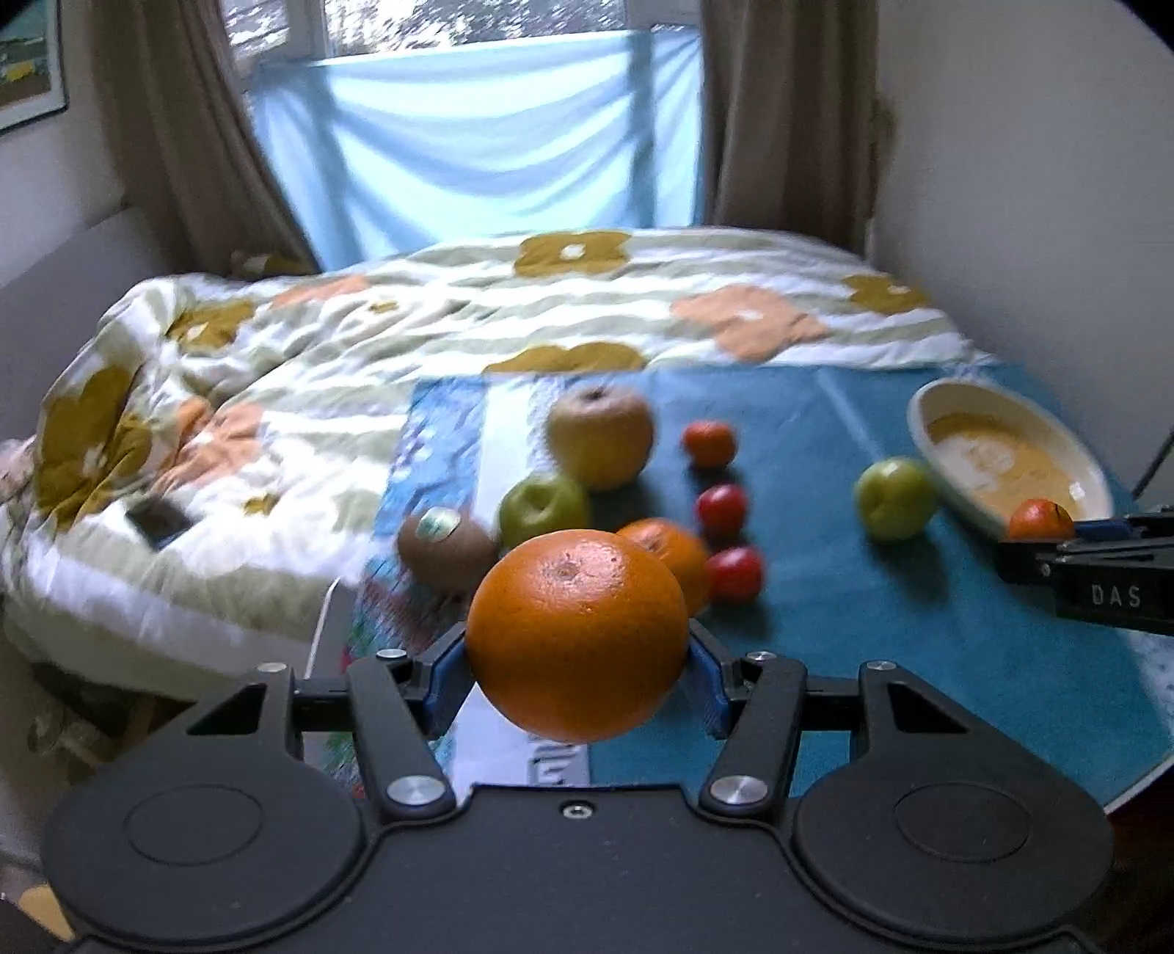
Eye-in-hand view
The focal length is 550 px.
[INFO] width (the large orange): 51mm.
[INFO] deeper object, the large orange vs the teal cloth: The teal cloth.
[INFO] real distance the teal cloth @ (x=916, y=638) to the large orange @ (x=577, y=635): 250mm.
